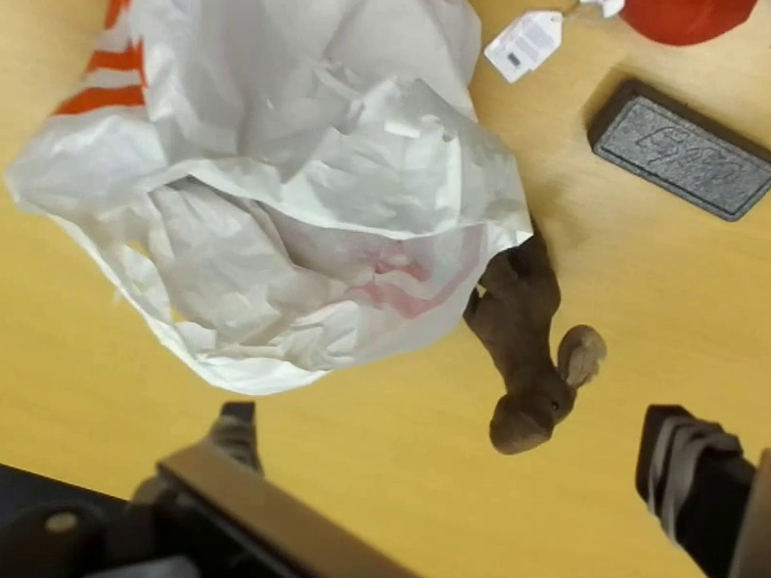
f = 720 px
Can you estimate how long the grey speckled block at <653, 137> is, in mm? 132 millimetres
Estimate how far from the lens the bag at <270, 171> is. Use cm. 35.2 centimetres
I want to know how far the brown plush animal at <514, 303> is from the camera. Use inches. 21.1 inches
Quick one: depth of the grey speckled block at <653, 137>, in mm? 504 millimetres
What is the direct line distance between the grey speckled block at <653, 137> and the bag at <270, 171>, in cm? 30.6 centimetres
